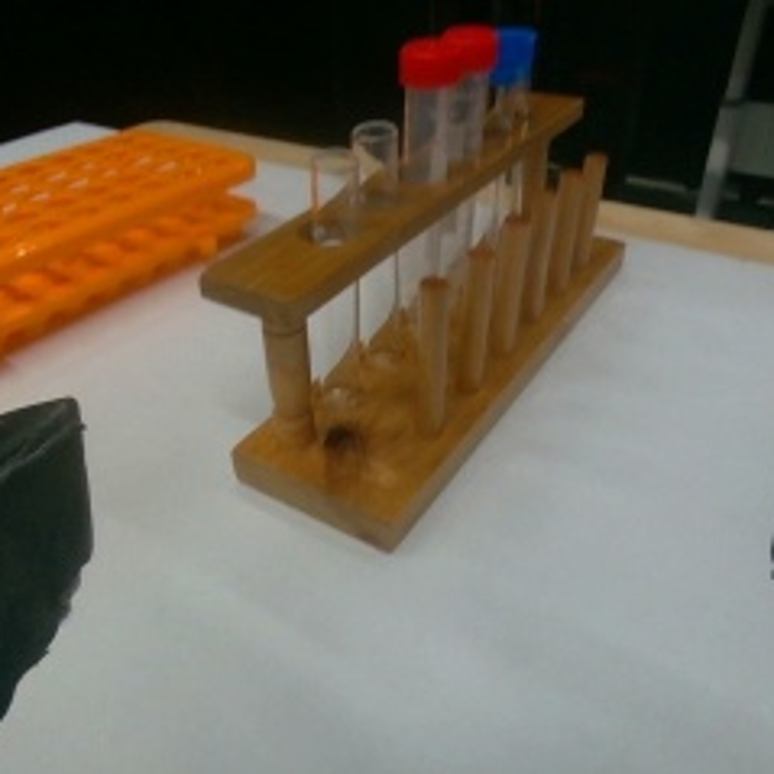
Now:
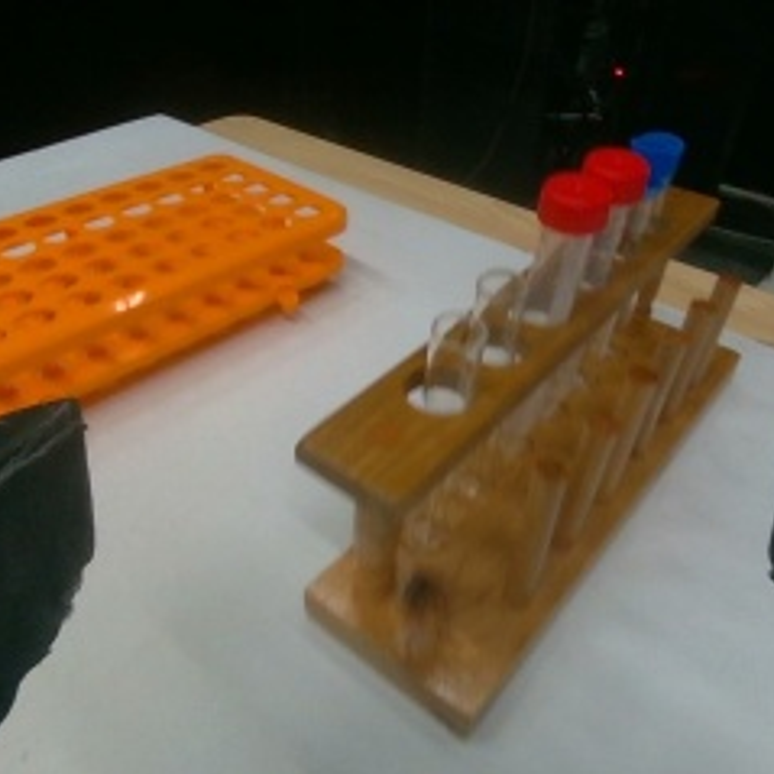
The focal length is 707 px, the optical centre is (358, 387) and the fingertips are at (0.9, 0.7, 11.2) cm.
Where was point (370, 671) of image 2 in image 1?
[299, 513]
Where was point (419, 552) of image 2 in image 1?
[338, 410]
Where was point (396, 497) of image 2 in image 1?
[291, 296]
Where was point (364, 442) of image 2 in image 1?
[260, 267]
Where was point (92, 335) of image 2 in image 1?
[7, 274]
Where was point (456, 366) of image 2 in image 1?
[340, 213]
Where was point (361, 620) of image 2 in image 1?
[283, 464]
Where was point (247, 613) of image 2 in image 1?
[180, 485]
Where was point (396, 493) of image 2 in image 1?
[291, 295]
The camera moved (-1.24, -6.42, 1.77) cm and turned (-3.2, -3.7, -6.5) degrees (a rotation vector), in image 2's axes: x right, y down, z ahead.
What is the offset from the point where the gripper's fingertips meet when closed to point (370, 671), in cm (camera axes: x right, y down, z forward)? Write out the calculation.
In image 1: (299, 513)
Lens distortion: small
Without the rotation = (299, 513) rotated by (3.2, 3.7, 6.5) degrees = (334, 467)
Disparity in y = 467 - 671 = -204 px
Pixels from centre = 467 - 387 = 80 px
Depth = (focal length * move down - pixels from centre * move ahead) / disparity = (707 * (-6.42) - 80 * 1.77) / (-204) = (-4538.94 - 141.6) / (-204) = -4680.54 / (-204) = 22.9 cm
Right of the camera = (x - centre x) * depth / focal length = (370 - 358) * 22.9 / 707 = 0.4 cm
Down from the camera = (y - centre y) * depth / focal length = (671 - 387) * 22.9 / 707 = 9.2 cm
Offset = (right, down, depth) - fingertips = (0.4, 9.2, 22.9) - (0.9, 0.7, 11.2) = (-0.5, 8.5, 11.7) cm
Is that point where the fingertips would close? no
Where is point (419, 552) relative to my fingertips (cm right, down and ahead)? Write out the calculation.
In image 1: (338, 410)
Lens distortion: small
Without the rotation = (338, 410) rotated by (3.2, 3.7, 6.5) degrees = (383, 371)
Disparity in y = 371 - 552 = -181 px
Pixels from centre = 371 - 387 = -16 px
Depth = (focal length * move down - pixels from centre * move ahead) / disparity = (707 * (-6.42) - (-16) * 1.77) / (-181) = (-4538.94 - (-28.32)) / (-181) = -4510.62 / (-181) = 24.9 cm
Right of the camera = (x - centre x) * depth / focal length = (419 - 358) * 24.9 / 707 = 2.1 cm
Down from the camera = (y - centre y) * depth / focal length = (552 - 387) * 24.9 / 707 = 5.8 cm
Offset = (right, down, depth) - fingertips = (2.1, 5.8, 24.9) - (0.9, 0.7, 11.2) = (1.2, 5.1, 13.7) cm
Is that point where the fingertips would close? no
